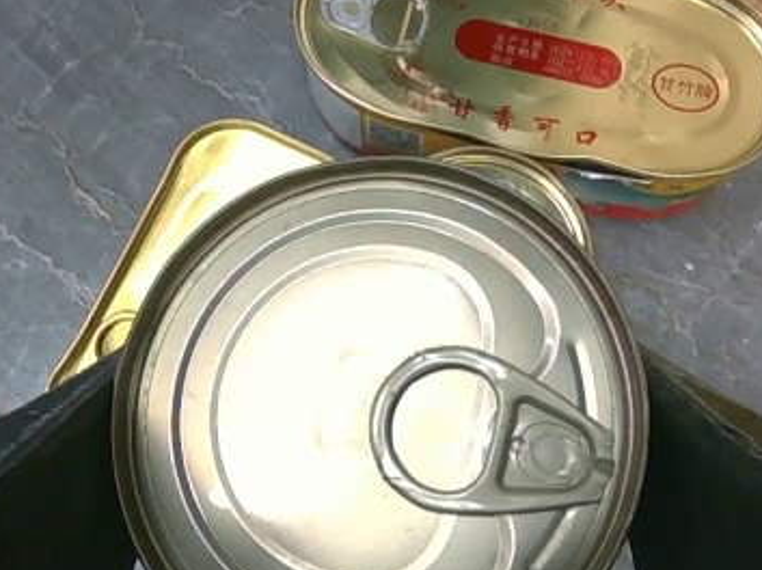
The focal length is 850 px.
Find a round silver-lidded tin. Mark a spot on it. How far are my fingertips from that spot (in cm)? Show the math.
Where the fingertips would meet: at (380, 367), depth ≈ 14.9 cm
Round silver-lidded tin: at (383, 422), depth ≈ 11.0 cm
Forward = object depth - fingertip depth = 11.0 - 14.9 = -3.9 cm
Right of the fingertips ≈ 0.1 cm
Down from the fingertips ≈ 0.3 cm
Straight-line distance = √(forward² + right² + down²) = √((-3.9)² + 0.1² + 0.3²) = 3.9 cm
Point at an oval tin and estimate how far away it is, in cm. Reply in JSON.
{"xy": [551, 48], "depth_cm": 25.1}
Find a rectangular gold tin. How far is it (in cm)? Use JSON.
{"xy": [229, 156], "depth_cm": 23.2}
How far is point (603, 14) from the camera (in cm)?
25.3
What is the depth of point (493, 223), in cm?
11.8
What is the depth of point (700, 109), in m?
0.24
